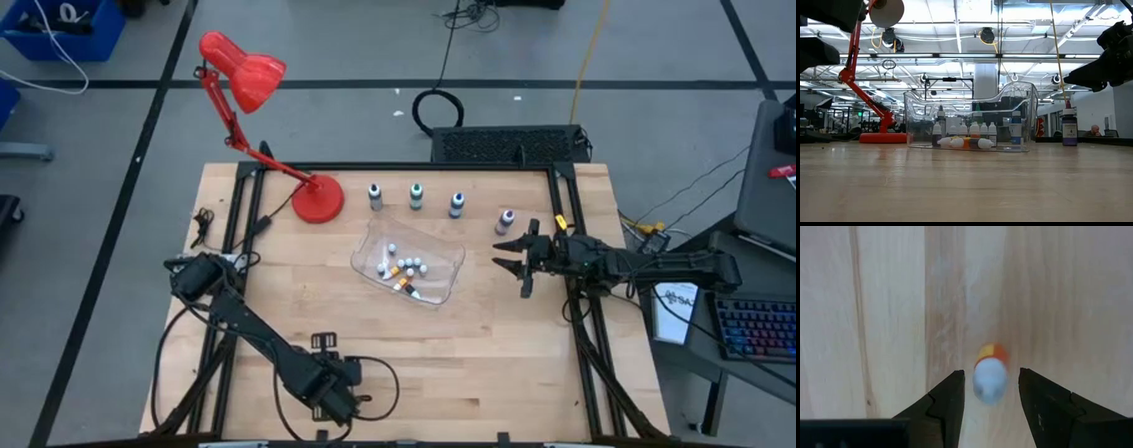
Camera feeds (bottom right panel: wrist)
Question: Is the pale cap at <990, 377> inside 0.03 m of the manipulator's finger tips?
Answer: yes

